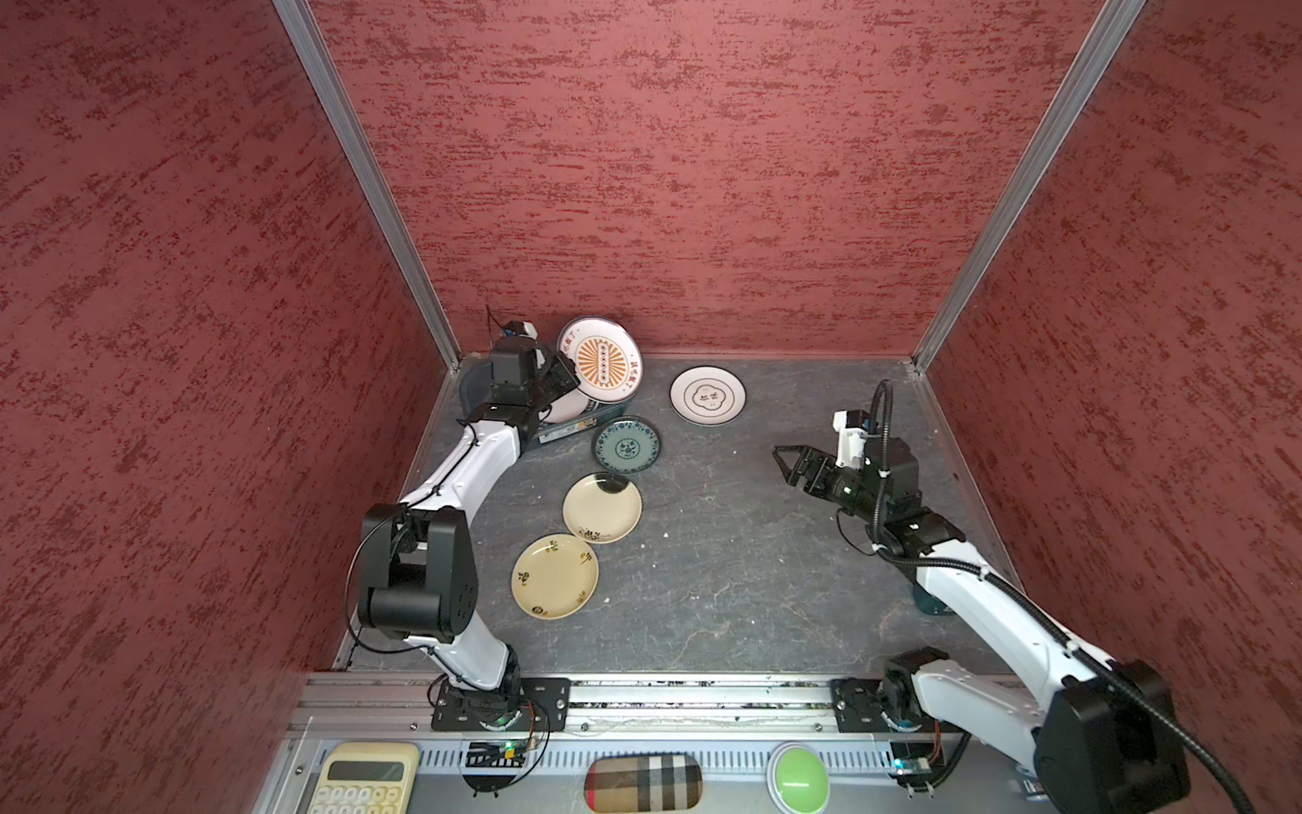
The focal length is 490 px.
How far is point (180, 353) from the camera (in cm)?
56.6
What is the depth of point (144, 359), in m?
0.528
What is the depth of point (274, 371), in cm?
70.5
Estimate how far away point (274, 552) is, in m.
0.705
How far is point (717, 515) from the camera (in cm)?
96.9
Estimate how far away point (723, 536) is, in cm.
94.1
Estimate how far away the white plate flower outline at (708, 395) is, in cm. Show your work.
Edge pixels: (668, 395), (747, 395)
True span ≈ 18.8 cm
Apparent span = 747 - 668 = 79 px
Depth = focal length · true span / apparent span = 490 · 18.8 / 79 = 116.6 cm
